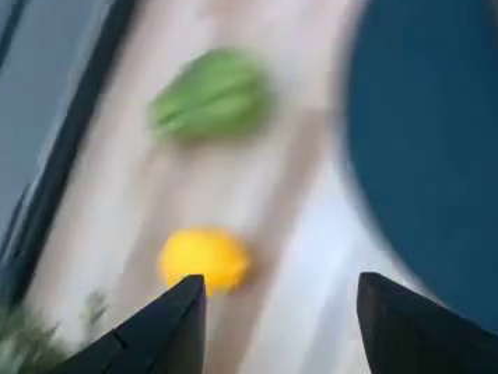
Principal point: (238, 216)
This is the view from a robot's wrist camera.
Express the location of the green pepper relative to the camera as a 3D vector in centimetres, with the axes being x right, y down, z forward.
(-1.8, -8.3, 33.0)

